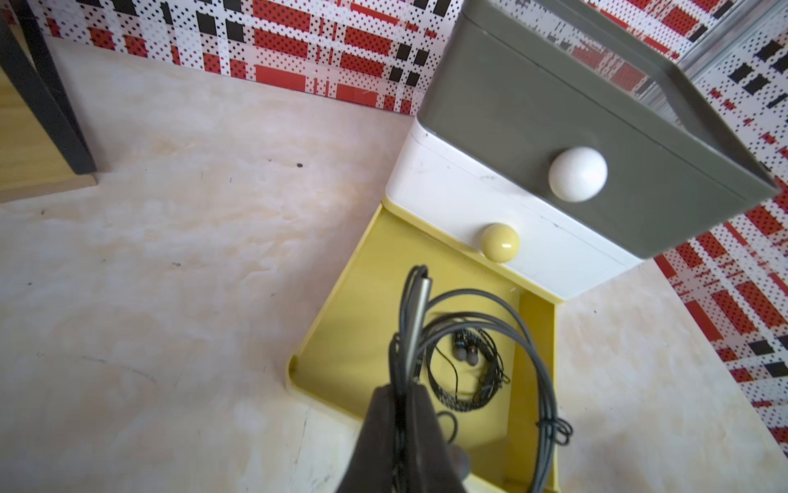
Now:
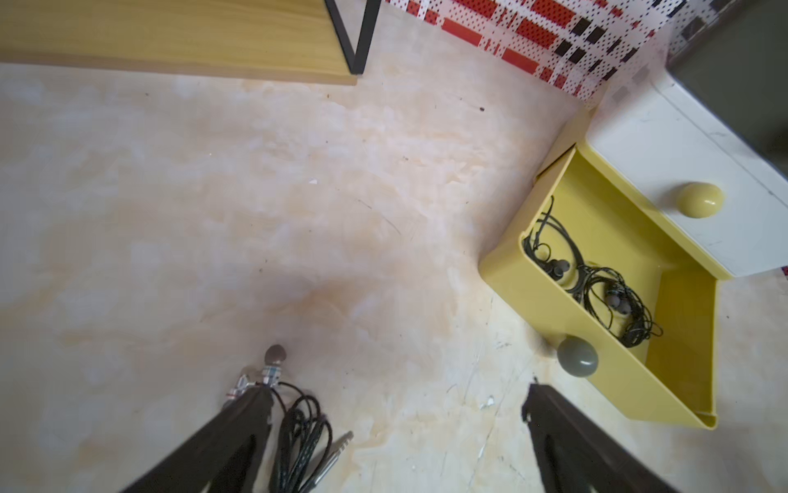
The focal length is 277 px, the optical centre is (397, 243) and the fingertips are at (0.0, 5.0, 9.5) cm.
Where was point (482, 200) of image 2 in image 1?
[295, 283]
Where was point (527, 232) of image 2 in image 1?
[298, 349]
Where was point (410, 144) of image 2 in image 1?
[186, 242]
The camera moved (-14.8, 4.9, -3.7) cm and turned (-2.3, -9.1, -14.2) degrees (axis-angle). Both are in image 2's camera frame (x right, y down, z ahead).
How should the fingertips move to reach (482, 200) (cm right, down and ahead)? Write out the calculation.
Match in image 1: (295, 283)
Lens distortion: small
Without the rotation = (295, 283) rotated by (2.3, 9.1, 14.2) degrees = (337, 251)
Disparity in x = 337 - 482 = -145 px
Pixels from centre = 337 - 397 = -60 px
Depth = (focal length · move right - pixels from centre · move ahead) / disparity = (277 · (-14.8) - (-60) · (-3.7)) / (-145) = (-4099.6 - 222) / (-145) = -4321.6 / (-145) = 29.8 cm
Right of the camera ≈ 9.0 cm
Down from the camera ≈ -4.3 cm
Offset = (right, down, depth) - fingertips = (9.0, -4.3, 29.8) - (0.0, 5.0, 9.5) = (9.0, -9.3, 20.3) cm
If I closed now, would that point be between the fingertips? no
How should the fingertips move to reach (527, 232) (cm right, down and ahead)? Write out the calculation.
Match in image 1: (298, 349)
Lens distortion: small
Without the rotation = (298, 349) rotated by (2.3, 9.1, 14.2) degrees = (326, 311)
Disparity in x = 326 - 527 = -201 px
Pixels from centre = 326 - 397 = -71 px
Depth = (focal length · move right - pixels from centre · move ahead) / disparity = (277 · (-14.8) - (-71) · (-3.7)) / (-201) = (-4099.6 - 262.7) / (-201) = -4362.3 / (-201) = 21.7 cm
Right of the camera = (x - centre x) · depth / focal length = (527 - 397) · 21.7 / 277 = 10.2 cm
Down from the camera = (y - centre y) · depth / focal length = (232 - 243) · 21.7 / 277 = -0.9 cm
Offset = (right, down, depth) - fingertips = (10.2, -0.9, 21.7) - (0.0, 5.0, 9.5) = (10.2, -5.9, 12.2) cm
If I closed now, would that point be between the fingertips? no
